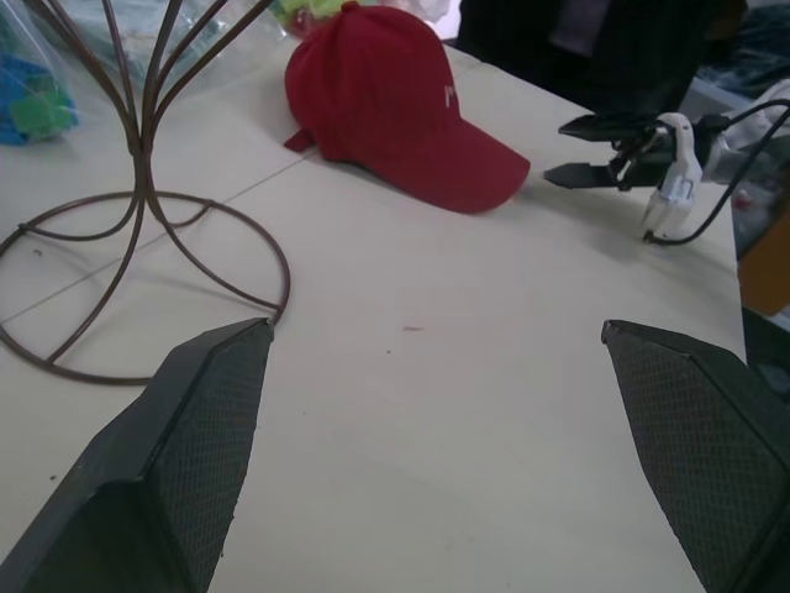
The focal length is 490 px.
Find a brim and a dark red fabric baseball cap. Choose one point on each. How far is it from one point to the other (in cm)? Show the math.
Brim: at (464, 172), depth ≈ 42.6 cm
Dark red fabric baseball cap: at (368, 79), depth ≈ 40.5 cm
Difference in the image plane ≈ 11.1 cm
Depth difference = 42.6 - 40.5 = 2.1 cm
Distance = √(difference in the image plane² + depth difference²) = √(11.1² + 2.1²) = 11.3 cm
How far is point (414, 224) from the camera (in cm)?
37.9
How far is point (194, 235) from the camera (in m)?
0.30
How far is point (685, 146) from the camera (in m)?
0.40
